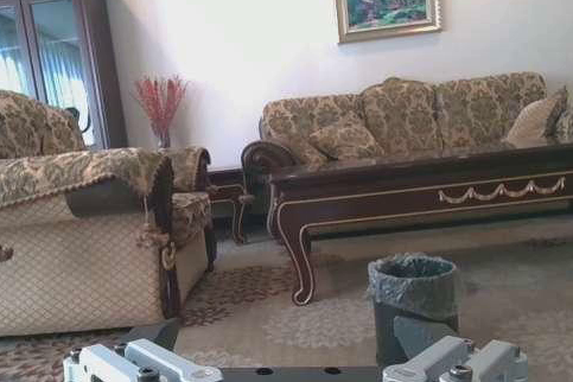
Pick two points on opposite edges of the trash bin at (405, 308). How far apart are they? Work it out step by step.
Real size ≈ 19.8 cm
Edges: (374, 312), (455, 302)
Size in pixels = √((455 − 374)² + (312 − 302)²) = 82 px
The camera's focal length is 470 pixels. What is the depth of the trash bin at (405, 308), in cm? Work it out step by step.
Distance = focal length × real size / size in pixels = 470 × 19.8 / 82 = 113.5 cm
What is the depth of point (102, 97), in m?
3.434
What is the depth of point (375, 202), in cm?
173.9
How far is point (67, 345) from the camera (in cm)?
158.9
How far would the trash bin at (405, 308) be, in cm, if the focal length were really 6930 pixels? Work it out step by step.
Distance = focal length × real size / size in pixels = 6930 × 19.8 / 82 = 1673.3 cm
